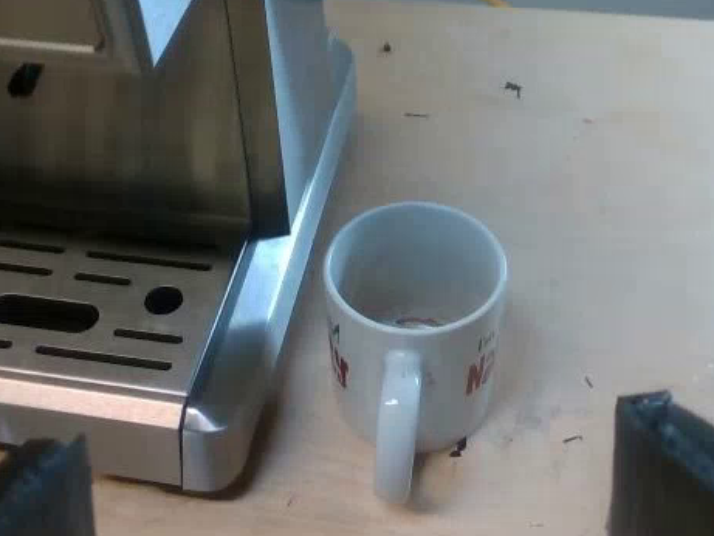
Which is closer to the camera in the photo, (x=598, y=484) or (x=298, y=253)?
(x=598, y=484)

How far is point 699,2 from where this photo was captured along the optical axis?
4.636 ft

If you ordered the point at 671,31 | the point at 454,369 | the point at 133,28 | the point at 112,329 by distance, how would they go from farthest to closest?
the point at 671,31 → the point at 112,329 → the point at 454,369 → the point at 133,28

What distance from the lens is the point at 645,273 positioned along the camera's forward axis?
0.543 metres

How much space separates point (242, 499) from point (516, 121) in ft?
1.062

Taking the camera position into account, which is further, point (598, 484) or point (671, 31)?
point (671, 31)

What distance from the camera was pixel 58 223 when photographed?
0.499 m

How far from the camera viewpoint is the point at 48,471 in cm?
9.6

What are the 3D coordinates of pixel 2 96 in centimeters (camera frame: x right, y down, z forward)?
(-17.5, -8.4, 46.4)

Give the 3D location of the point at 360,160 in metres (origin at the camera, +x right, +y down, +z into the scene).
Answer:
(0.002, -0.070, 0.615)

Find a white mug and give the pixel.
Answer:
(414,318)

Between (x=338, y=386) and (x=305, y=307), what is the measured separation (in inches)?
3.14

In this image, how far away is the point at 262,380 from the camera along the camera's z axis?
17.81 inches

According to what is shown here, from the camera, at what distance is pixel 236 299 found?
0.461 meters

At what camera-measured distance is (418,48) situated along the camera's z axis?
2.291 feet

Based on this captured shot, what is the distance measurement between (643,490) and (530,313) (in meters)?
0.426

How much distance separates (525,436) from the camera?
0.471m

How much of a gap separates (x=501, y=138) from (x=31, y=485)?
0.560 meters
